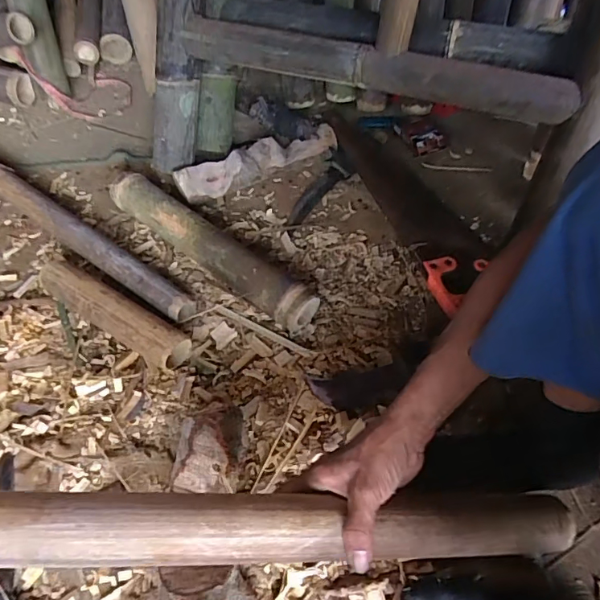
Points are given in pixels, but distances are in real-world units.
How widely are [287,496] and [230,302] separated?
35.9cm

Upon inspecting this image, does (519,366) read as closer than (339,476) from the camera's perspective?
Yes

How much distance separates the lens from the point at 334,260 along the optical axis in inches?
30.36

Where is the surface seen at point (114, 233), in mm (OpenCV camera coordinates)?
(-320, -114, 815)

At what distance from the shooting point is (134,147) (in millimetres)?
936

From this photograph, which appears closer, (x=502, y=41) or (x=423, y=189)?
(x=502, y=41)

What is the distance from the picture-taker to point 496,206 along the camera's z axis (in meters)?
0.825

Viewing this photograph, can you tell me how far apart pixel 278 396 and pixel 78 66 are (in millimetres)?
865

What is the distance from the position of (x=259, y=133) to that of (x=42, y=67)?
440mm

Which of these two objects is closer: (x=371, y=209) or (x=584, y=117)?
(x=584, y=117)

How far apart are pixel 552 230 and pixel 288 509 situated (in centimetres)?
30.4

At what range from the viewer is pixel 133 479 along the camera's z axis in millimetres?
585

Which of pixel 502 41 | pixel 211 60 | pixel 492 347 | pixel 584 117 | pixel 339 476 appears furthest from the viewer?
pixel 211 60

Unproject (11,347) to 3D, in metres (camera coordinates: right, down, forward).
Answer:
(-0.418, 0.069, 0.685)

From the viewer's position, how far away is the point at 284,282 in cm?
69.1

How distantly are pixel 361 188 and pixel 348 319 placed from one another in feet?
0.909

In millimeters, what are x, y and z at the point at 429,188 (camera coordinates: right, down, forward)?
(236, -202, 856)

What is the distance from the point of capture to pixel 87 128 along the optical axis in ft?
3.178

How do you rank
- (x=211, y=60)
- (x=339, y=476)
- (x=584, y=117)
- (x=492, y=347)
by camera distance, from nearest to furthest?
(x=492, y=347) → (x=339, y=476) → (x=584, y=117) → (x=211, y=60)

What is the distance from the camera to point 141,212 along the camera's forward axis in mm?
767

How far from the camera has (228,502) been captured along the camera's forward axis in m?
0.407

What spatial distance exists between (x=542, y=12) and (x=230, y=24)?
77.7cm

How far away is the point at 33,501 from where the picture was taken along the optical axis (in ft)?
1.190
